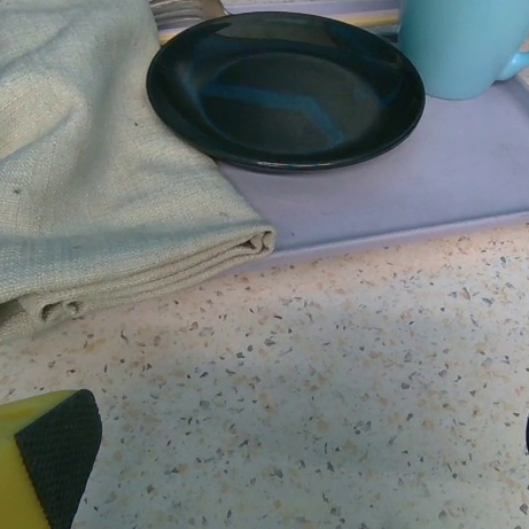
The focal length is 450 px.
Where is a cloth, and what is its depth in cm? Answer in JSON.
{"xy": [88, 210], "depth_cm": 17.3}
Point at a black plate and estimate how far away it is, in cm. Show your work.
Location: (272, 92)
Opposite edges: (147, 91), (424, 91)
Apparent size = 424 − 147 = 277 px
True size ≈ 14.9 cm
Depth = focal length × true size ÷ apparent size = 450 × 14.9 ÷ 277 = 24.2 cm
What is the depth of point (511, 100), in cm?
28.1
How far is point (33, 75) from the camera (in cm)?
18.6
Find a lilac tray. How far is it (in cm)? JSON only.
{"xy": [488, 161], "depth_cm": 24.5}
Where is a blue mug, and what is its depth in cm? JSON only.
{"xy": [465, 26], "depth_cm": 24.2}
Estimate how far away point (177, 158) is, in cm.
20.0
